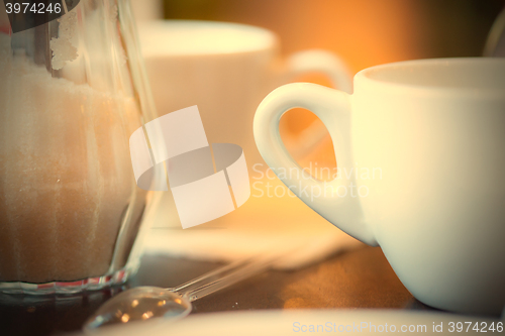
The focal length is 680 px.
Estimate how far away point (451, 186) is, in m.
0.174
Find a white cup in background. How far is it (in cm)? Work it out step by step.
Pixel: (225, 79)
Opposite edges: (146, 65), (350, 89)
Apparent size = √((350 − 146)² + (89 − 65)²) = 205 px
Physical size ≈ 7.5 cm
Distance = focal length × physical size / apparent size = 680 × 7.5 / 205 = 24.9 cm
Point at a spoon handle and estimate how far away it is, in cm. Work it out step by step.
Pixel: (223, 276)
Opposite edges: (179, 294), (277, 257)
Apparent size = √((277 − 179)² + (294 − 257)²) = 105 px
Physical size ≈ 3.3 cm
Distance = focal length × physical size / apparent size = 680 × 3.3 / 105 = 21.4 cm
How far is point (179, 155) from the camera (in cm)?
24.4
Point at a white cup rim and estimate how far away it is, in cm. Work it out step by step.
Pixel: (197, 40)
Opposite edges: (140, 37), (277, 38)
Apparent size = √((277 − 140)² + (38 − 37)²) = 137 px
Physical size ≈ 5.2 cm
Distance = focal length × physical size / apparent size = 680 × 5.2 / 137 = 25.8 cm
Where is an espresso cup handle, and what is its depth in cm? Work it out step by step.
Pixel: (288, 165)
Opposite edges: (282, 87), (369, 244)
Apparent size = √((369 − 282)² + (244 − 87)²) = 179 px
Physical size ≈ 5.2 cm
Distance = focal length × physical size / apparent size = 680 × 5.2 / 179 = 19.8 cm
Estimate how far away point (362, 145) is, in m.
0.188
